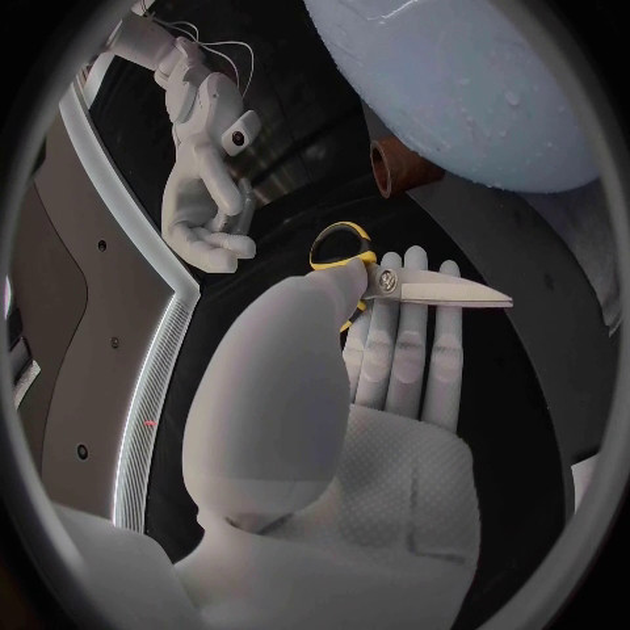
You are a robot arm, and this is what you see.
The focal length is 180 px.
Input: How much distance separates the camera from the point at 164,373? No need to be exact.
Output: It's 93 centimeters away.
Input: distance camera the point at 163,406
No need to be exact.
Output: The camera is 86 centimeters from the point at 163,406.
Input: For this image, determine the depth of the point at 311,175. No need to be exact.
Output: It's about 97 centimeters away.
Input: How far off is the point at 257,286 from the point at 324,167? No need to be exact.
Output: Roughly 71 centimeters in a straight line.
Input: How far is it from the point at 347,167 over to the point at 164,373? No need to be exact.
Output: That's roughly 161 centimeters.
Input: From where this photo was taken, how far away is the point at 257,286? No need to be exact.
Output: I'd estimate 103 centimeters.
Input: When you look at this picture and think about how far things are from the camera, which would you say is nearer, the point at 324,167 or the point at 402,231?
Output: The point at 402,231 is the nearer one.
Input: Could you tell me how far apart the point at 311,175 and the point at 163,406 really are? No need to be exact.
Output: approx 153 centimeters
